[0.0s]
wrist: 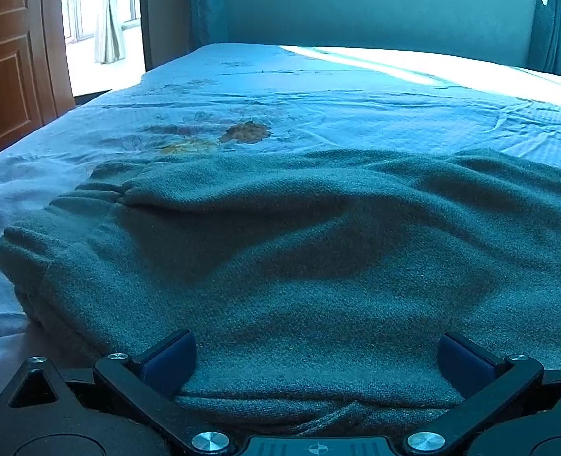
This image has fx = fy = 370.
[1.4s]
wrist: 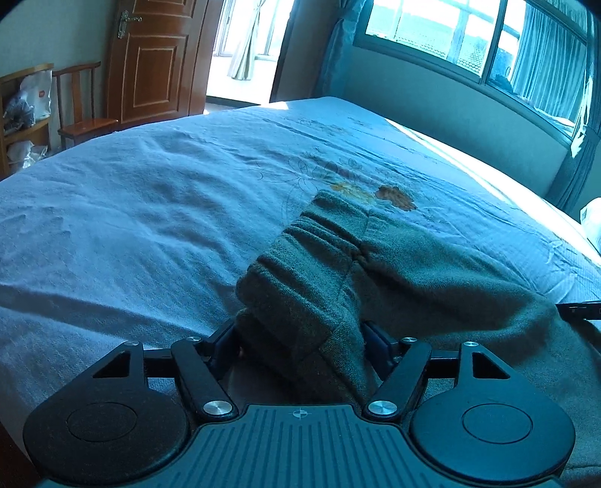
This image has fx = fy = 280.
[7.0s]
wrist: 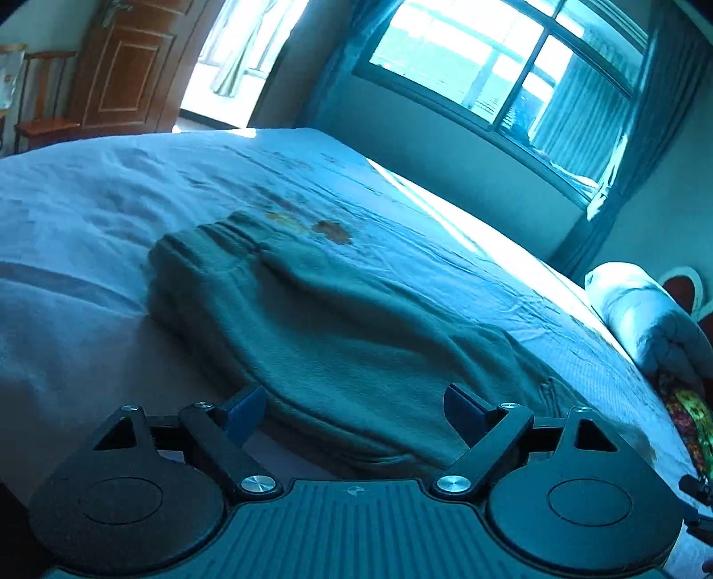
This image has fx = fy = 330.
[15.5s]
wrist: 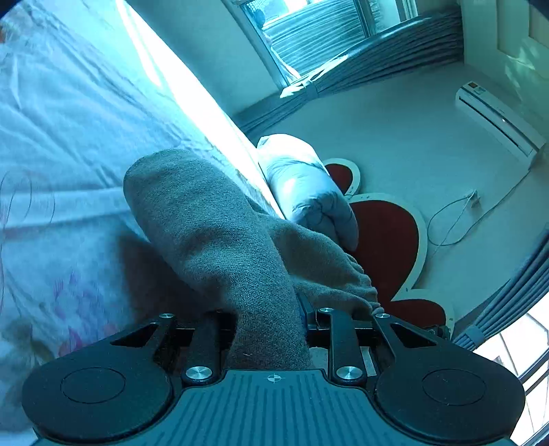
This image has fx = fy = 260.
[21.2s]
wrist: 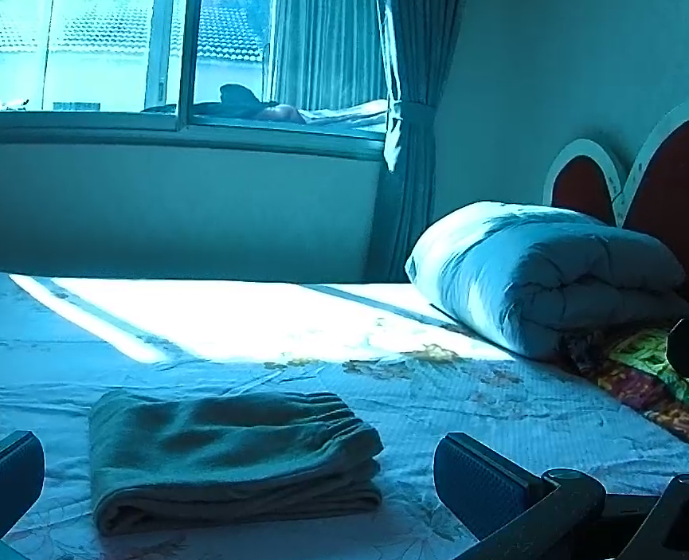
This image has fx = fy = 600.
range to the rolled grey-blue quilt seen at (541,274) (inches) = 45
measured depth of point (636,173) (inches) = 59
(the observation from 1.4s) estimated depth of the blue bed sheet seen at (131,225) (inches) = 7
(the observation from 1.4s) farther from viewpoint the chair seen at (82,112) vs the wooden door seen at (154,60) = wooden door
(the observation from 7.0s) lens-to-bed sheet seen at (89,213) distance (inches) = 9
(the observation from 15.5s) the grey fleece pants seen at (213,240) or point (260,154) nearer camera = grey fleece pants seen at (213,240)
